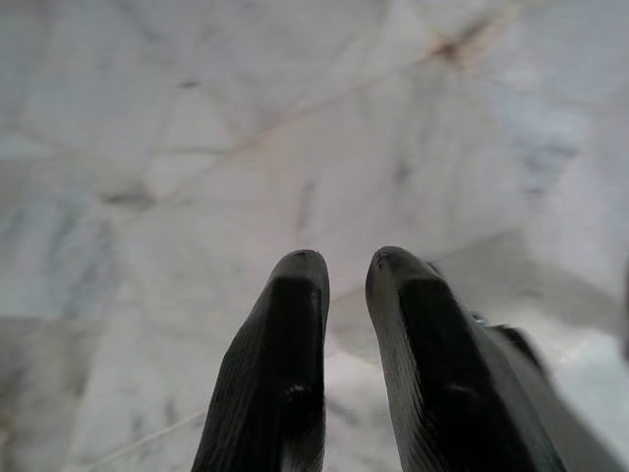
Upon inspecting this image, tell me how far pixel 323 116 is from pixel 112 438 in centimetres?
77.7

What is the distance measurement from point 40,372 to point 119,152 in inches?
19.61

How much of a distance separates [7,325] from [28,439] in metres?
0.244

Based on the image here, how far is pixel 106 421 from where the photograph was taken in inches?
32.05

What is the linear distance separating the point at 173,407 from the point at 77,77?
728 millimetres

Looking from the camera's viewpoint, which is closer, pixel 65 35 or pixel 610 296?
pixel 610 296

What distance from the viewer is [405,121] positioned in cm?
68.9

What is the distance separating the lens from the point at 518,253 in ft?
2.092

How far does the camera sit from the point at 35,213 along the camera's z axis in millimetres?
856

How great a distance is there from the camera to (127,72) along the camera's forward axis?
837mm

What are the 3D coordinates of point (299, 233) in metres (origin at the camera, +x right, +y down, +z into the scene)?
(-0.036, -0.004, 0.745)

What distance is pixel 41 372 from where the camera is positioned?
2.768 ft

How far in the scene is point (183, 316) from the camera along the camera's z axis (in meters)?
0.797

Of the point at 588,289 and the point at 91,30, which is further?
the point at 91,30

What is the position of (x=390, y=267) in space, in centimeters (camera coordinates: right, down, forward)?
(1.5, 0.7, 8.3)

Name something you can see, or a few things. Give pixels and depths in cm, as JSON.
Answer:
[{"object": "pale marble-tiled floor", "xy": [198, 118], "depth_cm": 81.4}]

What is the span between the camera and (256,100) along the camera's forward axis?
2.624 feet
